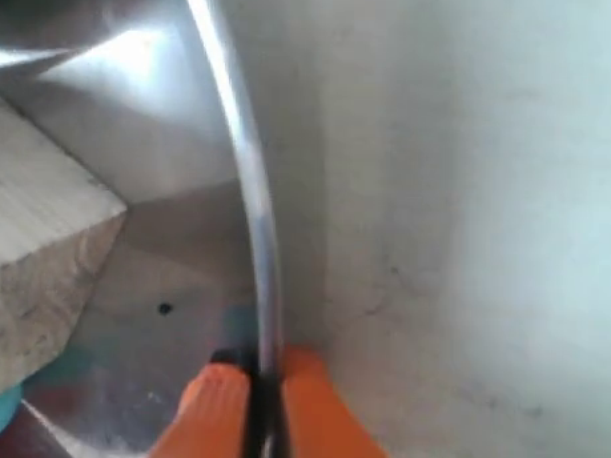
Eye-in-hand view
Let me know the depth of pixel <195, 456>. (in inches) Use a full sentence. The distance between the lens and pixel <195, 456> is 3.2 inches.
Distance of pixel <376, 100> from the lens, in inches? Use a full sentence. Judging by eye, pixel <376, 100> is 4.6 inches from the camera.
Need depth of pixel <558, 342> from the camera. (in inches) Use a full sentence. From the lens, pixel <558, 342> is about 4.3 inches away.
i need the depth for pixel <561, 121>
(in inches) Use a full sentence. In camera coordinates, pixel <561, 121> has a depth of 4.0 inches.
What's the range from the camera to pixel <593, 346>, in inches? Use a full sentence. Pixel <593, 346> lies at roughly 4.2 inches from the camera.
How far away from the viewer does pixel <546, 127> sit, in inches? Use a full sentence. The estimated depth of pixel <546, 127> from the camera is 4.1 inches.
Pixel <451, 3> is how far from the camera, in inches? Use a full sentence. From the lens, pixel <451, 3> is about 4.2 inches away.
